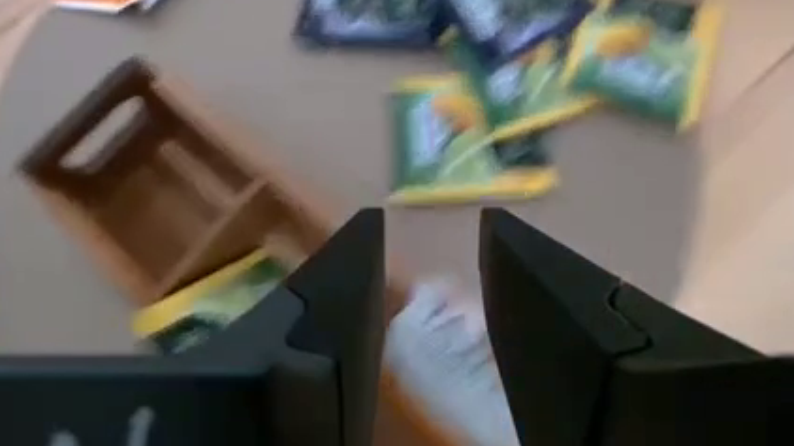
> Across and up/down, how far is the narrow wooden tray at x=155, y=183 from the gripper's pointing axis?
12.3 cm left / 7.2 cm down
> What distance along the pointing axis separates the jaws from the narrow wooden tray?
18.1 cm
